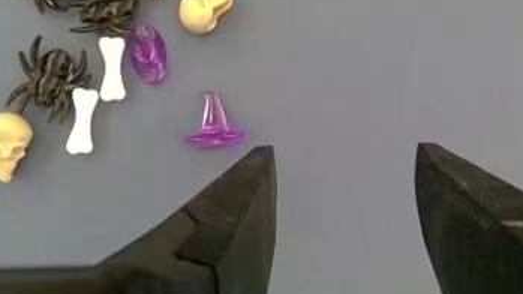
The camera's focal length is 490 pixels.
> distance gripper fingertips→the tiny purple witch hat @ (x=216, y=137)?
9.2 cm.
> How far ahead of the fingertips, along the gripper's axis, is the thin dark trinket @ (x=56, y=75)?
8.1 cm.
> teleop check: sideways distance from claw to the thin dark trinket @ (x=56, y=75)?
10.3 cm to the left.
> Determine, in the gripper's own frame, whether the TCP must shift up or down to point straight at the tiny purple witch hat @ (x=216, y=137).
Down.
